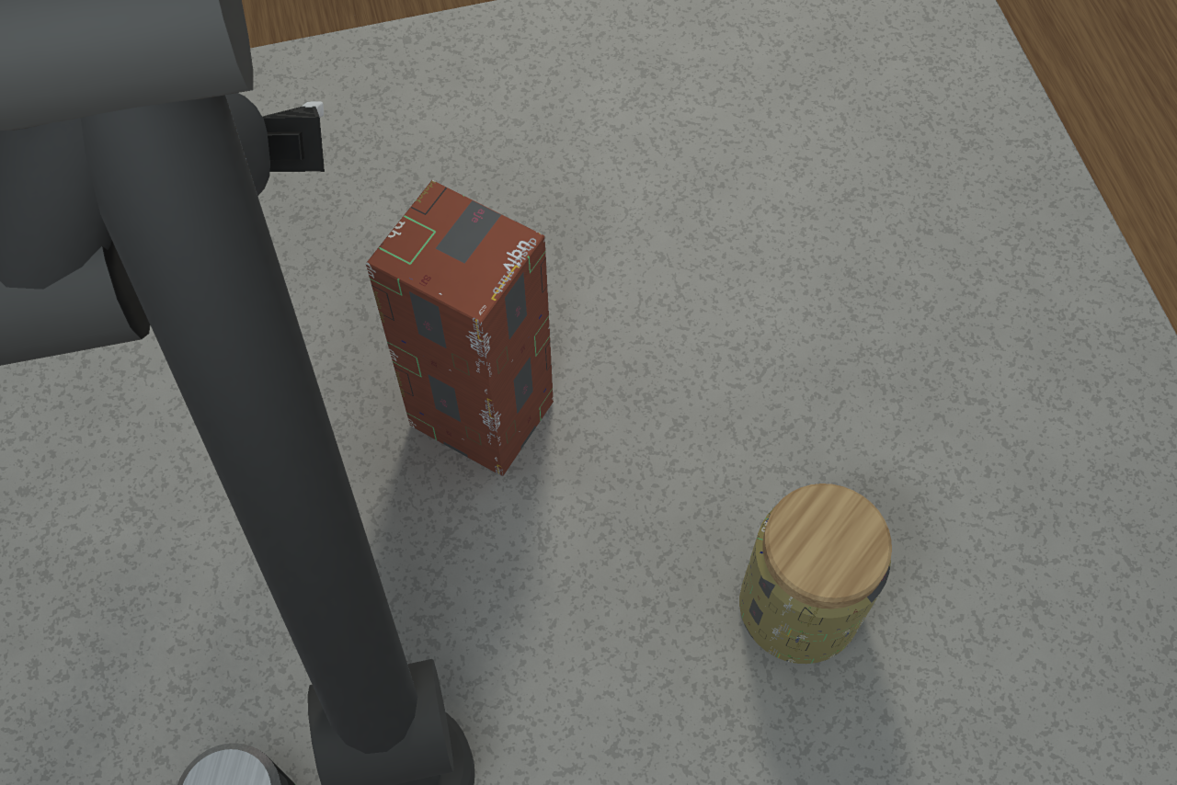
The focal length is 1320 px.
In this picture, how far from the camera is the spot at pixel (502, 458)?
0.854 m
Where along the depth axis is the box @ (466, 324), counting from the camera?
0.707 m
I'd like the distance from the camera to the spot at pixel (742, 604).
0.816 m
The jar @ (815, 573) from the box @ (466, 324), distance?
0.234 m
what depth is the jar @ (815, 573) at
0.722 m
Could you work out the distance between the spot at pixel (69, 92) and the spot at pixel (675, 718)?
0.579 m
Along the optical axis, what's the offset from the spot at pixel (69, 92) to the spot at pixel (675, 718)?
0.477 m
